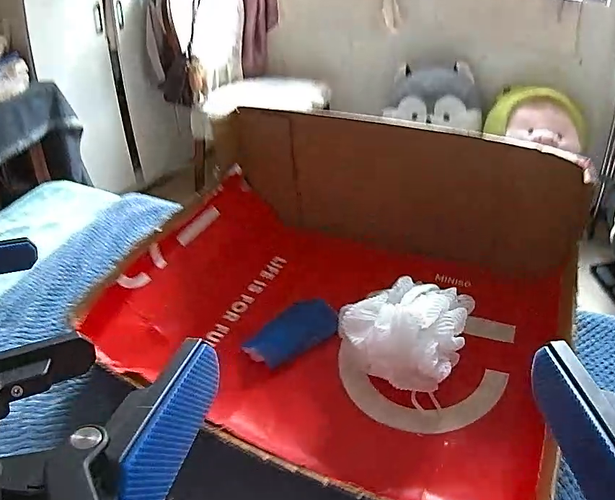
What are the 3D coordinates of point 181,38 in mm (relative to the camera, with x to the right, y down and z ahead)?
(-554, -865, 1668)

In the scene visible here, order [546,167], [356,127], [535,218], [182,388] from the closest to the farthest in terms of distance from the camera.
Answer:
[182,388]
[546,167]
[535,218]
[356,127]

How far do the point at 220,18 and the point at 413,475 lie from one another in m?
2.028

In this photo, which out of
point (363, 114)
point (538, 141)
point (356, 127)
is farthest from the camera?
point (363, 114)

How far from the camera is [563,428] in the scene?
0.086m

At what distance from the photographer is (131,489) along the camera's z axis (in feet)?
0.236

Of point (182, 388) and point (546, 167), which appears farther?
point (546, 167)

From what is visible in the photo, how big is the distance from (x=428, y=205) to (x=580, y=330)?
0.187m

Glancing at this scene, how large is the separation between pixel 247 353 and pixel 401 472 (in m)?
0.153

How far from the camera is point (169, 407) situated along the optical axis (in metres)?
0.093

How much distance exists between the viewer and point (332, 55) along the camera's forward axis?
193.0 centimetres

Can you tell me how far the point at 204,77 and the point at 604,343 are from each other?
1.763 metres

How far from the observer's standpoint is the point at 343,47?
188.1 cm

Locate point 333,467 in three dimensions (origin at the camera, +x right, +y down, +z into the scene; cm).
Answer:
(1.4, 14.8, 27.8)

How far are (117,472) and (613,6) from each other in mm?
1851

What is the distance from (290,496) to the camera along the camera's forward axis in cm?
26.5

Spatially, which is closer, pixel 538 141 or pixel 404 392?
pixel 404 392

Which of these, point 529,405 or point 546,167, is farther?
point 546,167

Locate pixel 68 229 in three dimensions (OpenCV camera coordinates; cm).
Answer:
(-33.6, -2.4, 56.0)

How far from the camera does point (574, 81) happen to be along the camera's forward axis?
1.425 meters

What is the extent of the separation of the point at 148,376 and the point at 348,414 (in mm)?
165

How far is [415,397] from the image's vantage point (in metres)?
0.315

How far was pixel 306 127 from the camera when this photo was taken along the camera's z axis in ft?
1.387
